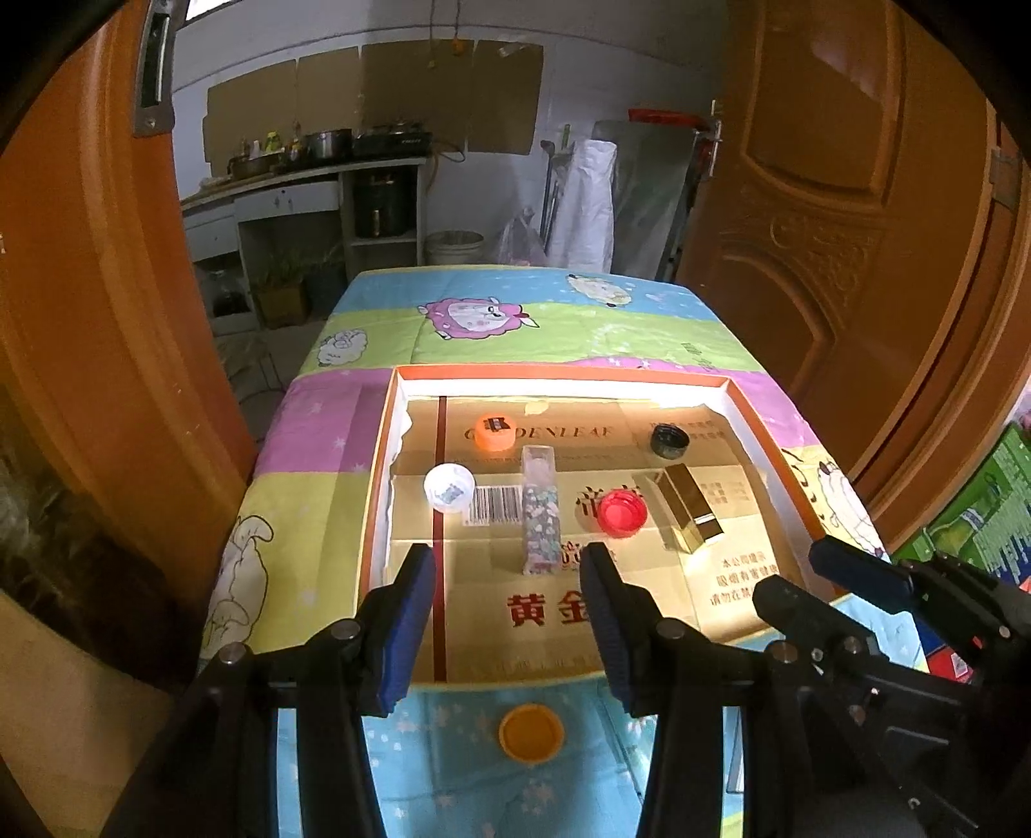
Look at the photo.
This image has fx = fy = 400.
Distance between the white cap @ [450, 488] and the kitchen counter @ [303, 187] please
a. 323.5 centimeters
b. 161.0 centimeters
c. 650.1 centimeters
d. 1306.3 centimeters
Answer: b
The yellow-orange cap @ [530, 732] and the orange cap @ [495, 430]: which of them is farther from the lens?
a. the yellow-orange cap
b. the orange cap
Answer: b
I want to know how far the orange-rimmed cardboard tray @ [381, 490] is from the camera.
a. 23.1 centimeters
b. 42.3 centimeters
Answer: a
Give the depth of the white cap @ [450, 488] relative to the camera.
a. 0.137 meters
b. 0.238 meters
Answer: b
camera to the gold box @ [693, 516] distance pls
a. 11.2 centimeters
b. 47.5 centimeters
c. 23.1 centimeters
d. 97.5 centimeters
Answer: c
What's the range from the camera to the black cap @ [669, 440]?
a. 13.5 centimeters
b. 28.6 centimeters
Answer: b
